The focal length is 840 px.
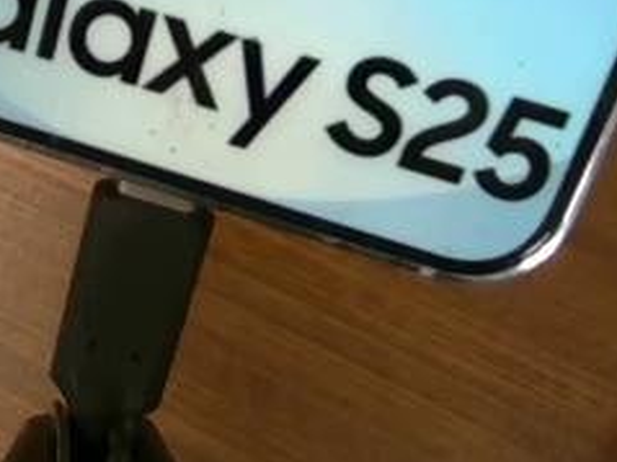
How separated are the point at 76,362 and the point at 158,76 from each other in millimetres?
33

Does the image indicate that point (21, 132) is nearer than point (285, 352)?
Yes

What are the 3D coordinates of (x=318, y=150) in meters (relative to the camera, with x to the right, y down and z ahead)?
(0.001, -0.007, 0.076)

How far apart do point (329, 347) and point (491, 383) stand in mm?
53

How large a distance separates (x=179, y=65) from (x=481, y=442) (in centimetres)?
25.1

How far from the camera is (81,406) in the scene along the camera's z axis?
8.7 cm

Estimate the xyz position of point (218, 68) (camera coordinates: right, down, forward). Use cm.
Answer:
(-0.8, -1.4, 7.3)

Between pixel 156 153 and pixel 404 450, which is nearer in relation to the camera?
pixel 156 153

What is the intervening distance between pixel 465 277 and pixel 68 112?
0.128 ft

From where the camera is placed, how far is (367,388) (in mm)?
302

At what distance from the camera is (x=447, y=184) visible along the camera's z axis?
78mm

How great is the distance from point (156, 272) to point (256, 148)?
0.019 meters

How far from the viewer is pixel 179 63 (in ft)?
0.240

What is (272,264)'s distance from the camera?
0.307 m

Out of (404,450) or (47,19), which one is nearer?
(47,19)

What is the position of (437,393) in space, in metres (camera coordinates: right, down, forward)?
(0.040, 0.053, 0.303)

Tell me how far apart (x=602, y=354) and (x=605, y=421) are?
0.021 m

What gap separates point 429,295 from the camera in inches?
12.19

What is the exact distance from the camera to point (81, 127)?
0.243ft

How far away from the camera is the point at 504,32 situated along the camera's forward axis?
74 mm

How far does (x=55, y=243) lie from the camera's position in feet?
0.990
